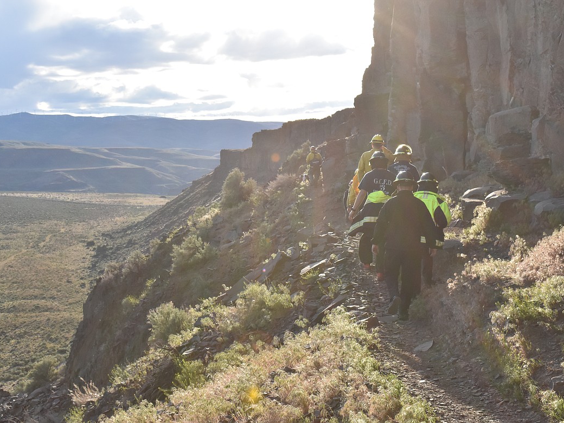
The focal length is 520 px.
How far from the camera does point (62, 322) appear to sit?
35.6 m

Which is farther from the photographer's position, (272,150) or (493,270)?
(272,150)

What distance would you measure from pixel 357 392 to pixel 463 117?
1562cm

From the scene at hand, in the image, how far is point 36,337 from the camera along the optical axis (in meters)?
32.9

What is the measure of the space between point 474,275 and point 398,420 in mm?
3646

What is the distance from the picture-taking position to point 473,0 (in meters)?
16.8

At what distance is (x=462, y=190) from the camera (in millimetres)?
14698

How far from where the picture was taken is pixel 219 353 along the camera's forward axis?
8471 millimetres

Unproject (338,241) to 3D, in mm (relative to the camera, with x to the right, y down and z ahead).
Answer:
(1396, 737, 13035)

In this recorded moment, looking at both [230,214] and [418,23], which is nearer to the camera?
[418,23]

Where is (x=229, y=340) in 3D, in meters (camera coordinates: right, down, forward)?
(-0.97, 2.35, 9.50)

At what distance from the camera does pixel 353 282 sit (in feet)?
31.6

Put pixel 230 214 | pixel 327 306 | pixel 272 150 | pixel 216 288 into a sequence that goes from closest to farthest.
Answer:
pixel 327 306 → pixel 216 288 → pixel 230 214 → pixel 272 150

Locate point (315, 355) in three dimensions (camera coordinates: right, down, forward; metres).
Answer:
(0.41, 1.74, 6.32)

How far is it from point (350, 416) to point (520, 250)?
5176 mm

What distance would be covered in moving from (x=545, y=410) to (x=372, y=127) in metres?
23.1

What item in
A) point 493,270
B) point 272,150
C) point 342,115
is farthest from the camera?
point 272,150

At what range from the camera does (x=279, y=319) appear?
9.64 meters

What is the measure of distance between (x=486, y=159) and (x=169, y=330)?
10399mm

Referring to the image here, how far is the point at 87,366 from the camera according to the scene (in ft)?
63.5

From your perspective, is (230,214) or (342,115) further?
(342,115)

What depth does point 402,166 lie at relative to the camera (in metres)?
9.84

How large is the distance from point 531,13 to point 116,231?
229 ft
